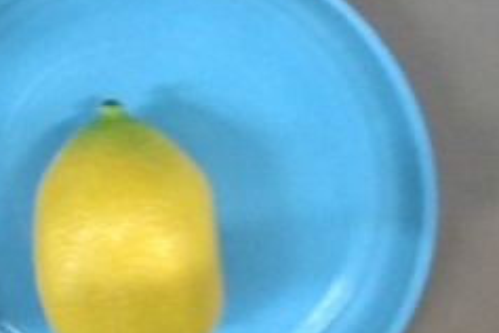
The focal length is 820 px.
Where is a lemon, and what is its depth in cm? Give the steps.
Position in the image: (125, 222)
Endpoints: (34, 250), (214, 230)
Size in the image = √((214 − 34)² + (250 − 230)²) = 181 px
True size ≈ 5.6 cm
Distance from the camera = focal length × true size / size in the image = 820 × 5.6 / 181 = 25.4 cm
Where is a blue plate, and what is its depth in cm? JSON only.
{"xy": [192, 24], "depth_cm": 28.0}
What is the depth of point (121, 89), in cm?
28.9
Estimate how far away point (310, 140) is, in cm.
28.8
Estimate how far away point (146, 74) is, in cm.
28.7
